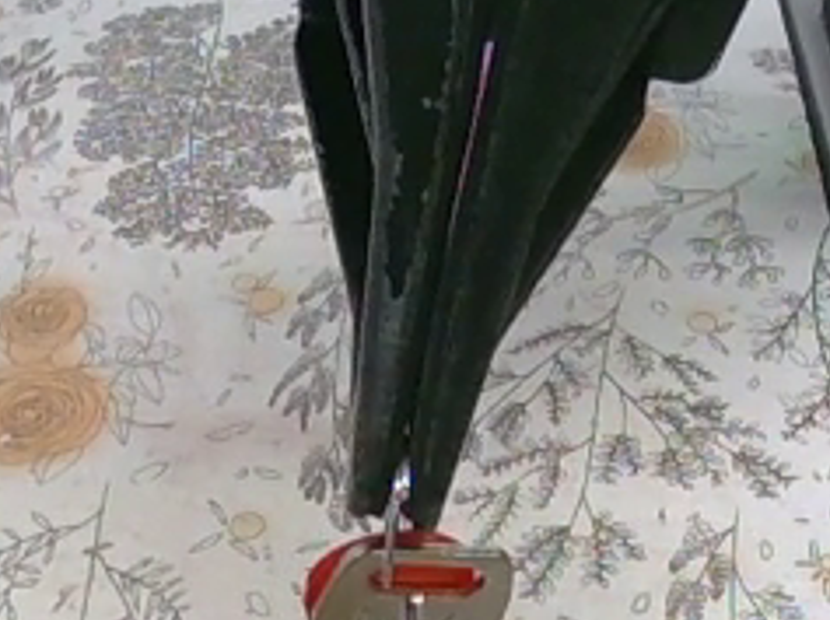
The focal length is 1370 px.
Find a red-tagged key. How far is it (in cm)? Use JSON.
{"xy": [460, 586], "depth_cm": 16.9}
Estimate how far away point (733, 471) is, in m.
0.359
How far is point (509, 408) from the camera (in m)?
0.376
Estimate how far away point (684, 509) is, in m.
0.350
